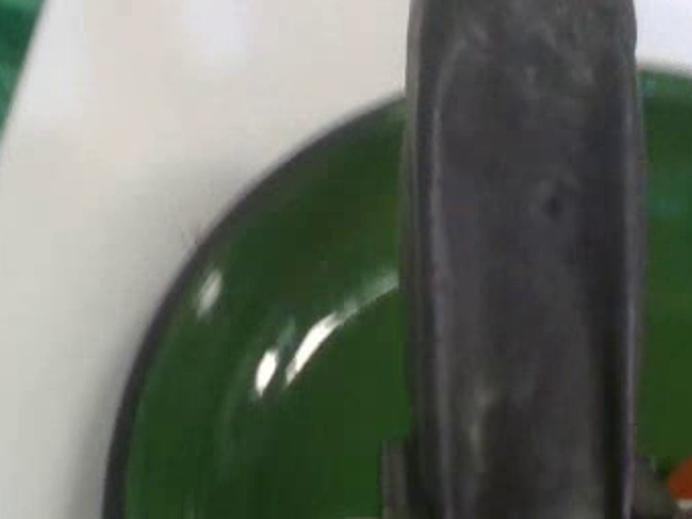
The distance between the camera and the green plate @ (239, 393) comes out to 11.6 in.
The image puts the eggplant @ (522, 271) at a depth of 6.0 in.
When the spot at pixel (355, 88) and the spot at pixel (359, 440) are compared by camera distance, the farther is the spot at pixel (355, 88).
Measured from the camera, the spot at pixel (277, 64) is 13.5 in away.
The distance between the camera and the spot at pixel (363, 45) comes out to 13.7 in.
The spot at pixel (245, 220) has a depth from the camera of 11.6 in.
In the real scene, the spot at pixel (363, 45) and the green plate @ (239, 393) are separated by 4.4 in, point to point.
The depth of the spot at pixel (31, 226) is 12.5 in.
